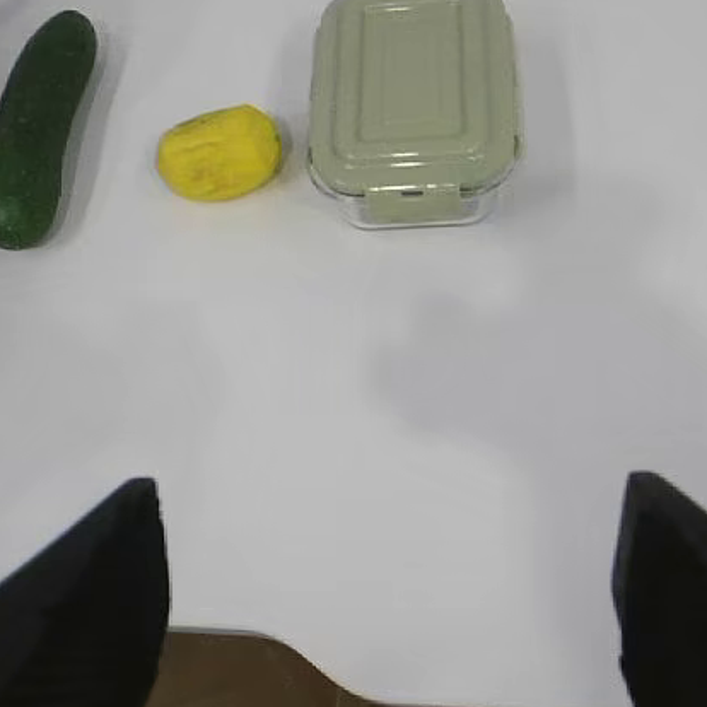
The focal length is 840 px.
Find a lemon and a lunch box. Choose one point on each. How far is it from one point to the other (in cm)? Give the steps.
Lemon: at (219, 151), depth ~ 44.9 cm
Lunch box: at (415, 103), depth ~ 42.2 cm
Offset across the image ~ 10.6 cm
Depth offset = 44.9 - 42.2 = 2.7 cm
Straight-line distance = sqrt(offset across the image**2 + depth offset**2) = sqrt(10.6**2 + 2.7**2) = 10.9 cm
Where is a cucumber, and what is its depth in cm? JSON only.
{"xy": [36, 127], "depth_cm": 47.6}
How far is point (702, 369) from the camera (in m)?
0.402
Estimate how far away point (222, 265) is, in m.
0.461
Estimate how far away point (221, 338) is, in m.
0.440
